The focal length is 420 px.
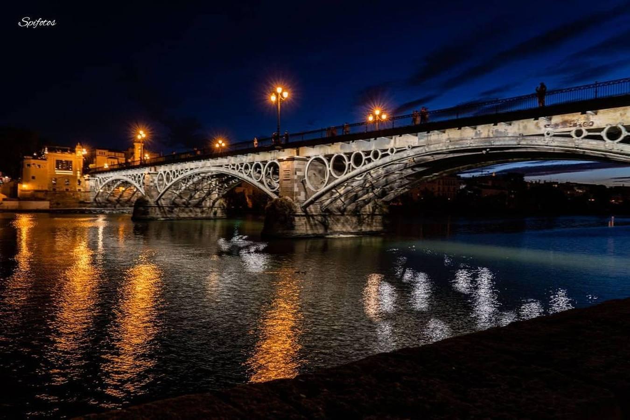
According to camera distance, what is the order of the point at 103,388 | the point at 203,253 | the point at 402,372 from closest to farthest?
the point at 402,372
the point at 103,388
the point at 203,253

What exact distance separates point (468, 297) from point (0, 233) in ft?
108

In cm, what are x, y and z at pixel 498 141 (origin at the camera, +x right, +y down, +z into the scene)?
(919, -343, 2127)

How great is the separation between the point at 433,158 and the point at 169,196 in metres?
39.7

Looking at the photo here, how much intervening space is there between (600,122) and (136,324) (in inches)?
767

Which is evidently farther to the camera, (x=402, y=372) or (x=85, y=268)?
(x=85, y=268)

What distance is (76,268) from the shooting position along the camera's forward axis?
15930mm

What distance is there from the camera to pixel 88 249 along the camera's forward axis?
71.6ft

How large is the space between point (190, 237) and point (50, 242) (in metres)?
8.99

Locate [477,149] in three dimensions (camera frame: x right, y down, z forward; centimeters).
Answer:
(860, -322, 2242)

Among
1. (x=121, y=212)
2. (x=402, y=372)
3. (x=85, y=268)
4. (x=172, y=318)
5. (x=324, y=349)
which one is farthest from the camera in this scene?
(x=121, y=212)

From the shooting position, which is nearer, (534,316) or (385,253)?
(534,316)

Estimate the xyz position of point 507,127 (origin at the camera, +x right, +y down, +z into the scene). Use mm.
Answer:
(9677, -4154, 21266)

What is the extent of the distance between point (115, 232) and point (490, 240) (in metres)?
30.0

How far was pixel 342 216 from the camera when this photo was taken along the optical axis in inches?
1318

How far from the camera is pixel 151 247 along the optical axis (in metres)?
23.8

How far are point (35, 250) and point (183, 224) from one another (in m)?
26.3

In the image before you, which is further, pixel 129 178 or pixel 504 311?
pixel 129 178

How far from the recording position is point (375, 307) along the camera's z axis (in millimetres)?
10609

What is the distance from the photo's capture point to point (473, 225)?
56.8 metres

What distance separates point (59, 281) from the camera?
13.3 meters

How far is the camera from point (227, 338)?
7.98m

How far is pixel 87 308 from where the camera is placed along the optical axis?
10.0 metres
